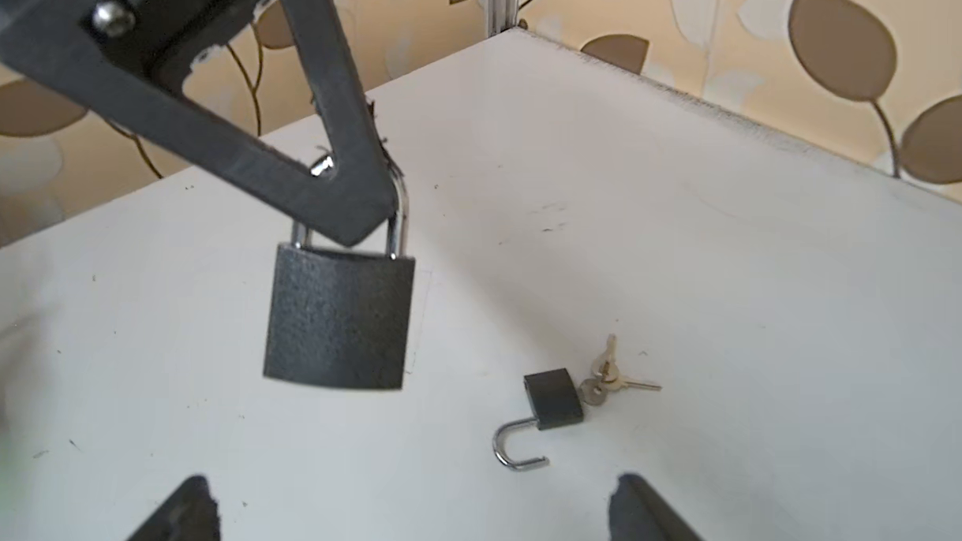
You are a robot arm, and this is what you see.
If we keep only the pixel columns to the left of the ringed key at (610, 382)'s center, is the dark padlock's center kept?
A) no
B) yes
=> B)
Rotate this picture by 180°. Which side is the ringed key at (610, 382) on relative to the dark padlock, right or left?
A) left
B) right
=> A)
